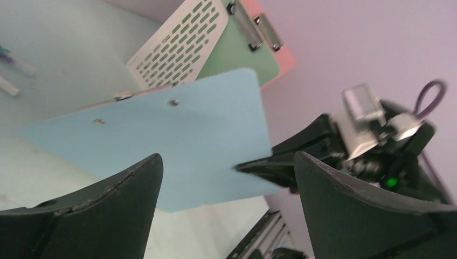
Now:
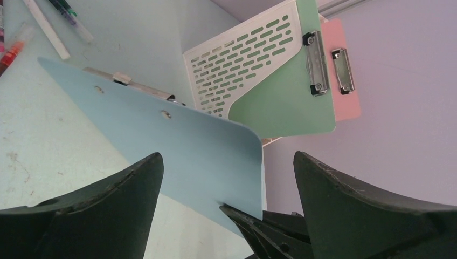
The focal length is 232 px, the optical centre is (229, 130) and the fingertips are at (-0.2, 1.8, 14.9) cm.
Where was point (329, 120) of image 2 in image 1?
[273, 66]
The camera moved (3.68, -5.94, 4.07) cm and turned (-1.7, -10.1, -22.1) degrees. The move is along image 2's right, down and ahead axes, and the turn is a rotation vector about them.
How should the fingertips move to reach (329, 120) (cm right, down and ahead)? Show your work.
Same point in image 1: (273, 66)
Lens distortion: small
Without the rotation = (273, 66) rotated by (1.7, 10.1, 22.1) degrees = (341, 86)
Parallax in y = 86 − 120 = -34 px
Pixels from centre = 86 − 130 = -44 px
Depth = (focal length × move down − pixels from centre × move ahead) ÷ parallax = (232 × (-5.94) − (-44) × 4.07) ÷ (-34) = (-1378.08 − (-179.08)) ÷ (-34) = -1199 ÷ (-34) = 35.3 cm
Right of the camera = (x − centre x) × depth ÷ focal length = (329 − 229) × 35.3 ÷ 232 = 15.2 cm
Down from the camera = (y − centre y) × depth ÷ focal length = (120 − 130) × 35.3 ÷ 232 = -1.5 cm
Offset = (right, down, depth) − fingertips = (15.2, -1.5, 35.3) − (-0.2, 1.8, 14.9) = (15.4, -3.3, 20.4) cm
Between the fingers? no
